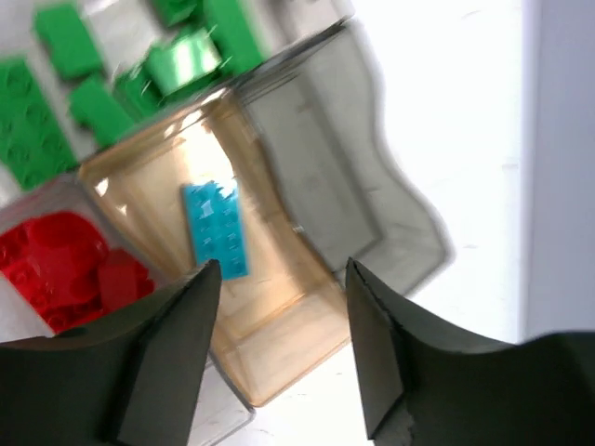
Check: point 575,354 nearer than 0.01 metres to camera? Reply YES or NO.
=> NO
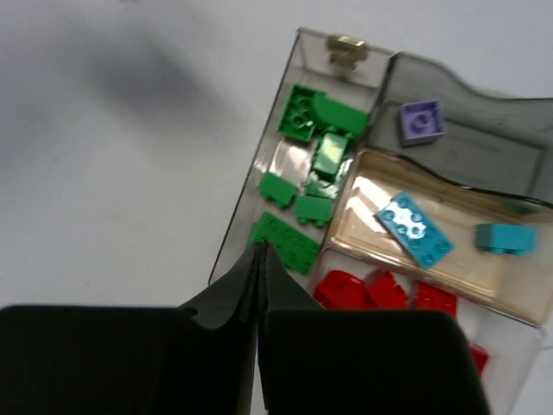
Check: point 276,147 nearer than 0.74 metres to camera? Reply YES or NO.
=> YES
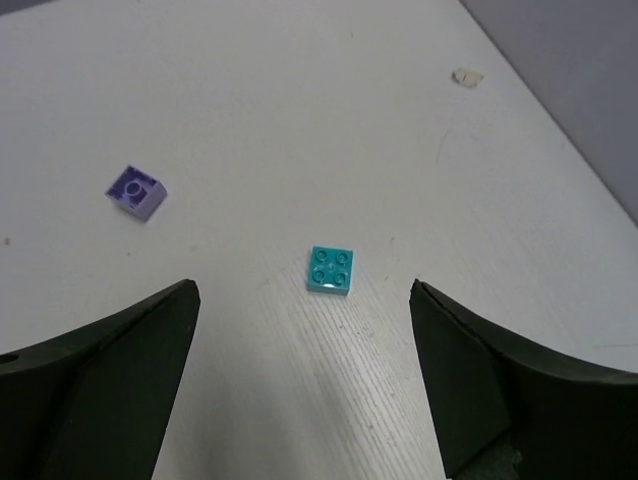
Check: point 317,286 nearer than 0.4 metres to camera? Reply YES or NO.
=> YES
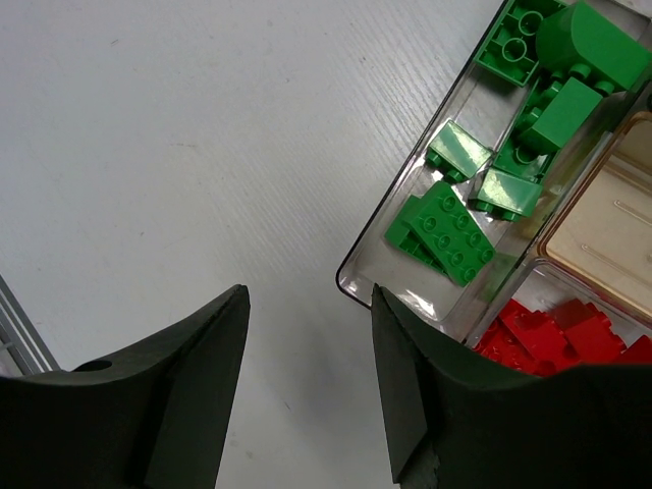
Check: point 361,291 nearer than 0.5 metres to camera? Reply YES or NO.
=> YES
